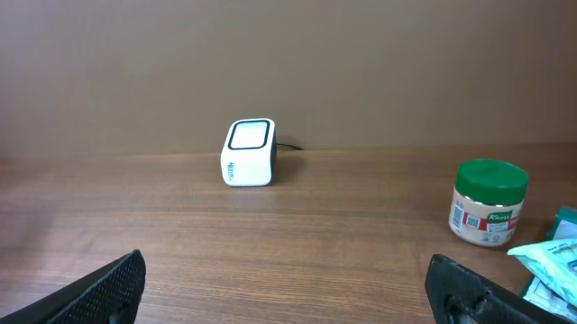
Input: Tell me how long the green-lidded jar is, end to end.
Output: Looks like 9.8 cm.
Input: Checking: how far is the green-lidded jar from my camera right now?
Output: It's 30.7 cm away.
